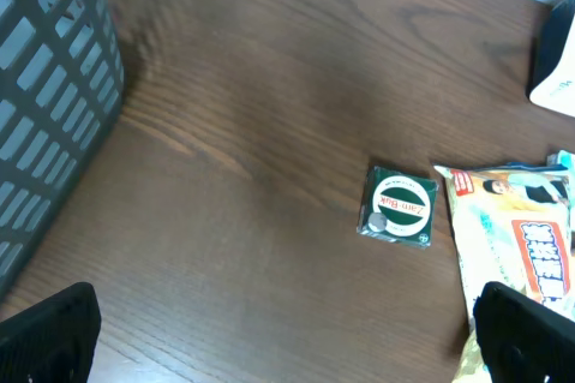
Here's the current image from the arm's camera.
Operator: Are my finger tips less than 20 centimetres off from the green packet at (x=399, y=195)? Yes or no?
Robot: no
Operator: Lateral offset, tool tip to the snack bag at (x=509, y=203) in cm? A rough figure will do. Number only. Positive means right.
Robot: 20
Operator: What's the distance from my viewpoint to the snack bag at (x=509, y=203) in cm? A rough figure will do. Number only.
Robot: 34
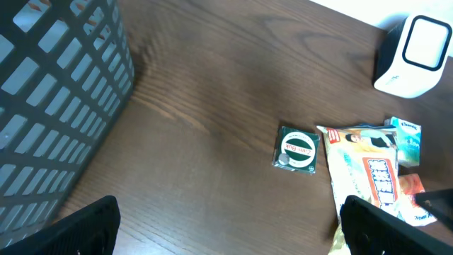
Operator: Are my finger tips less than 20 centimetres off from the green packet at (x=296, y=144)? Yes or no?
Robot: no
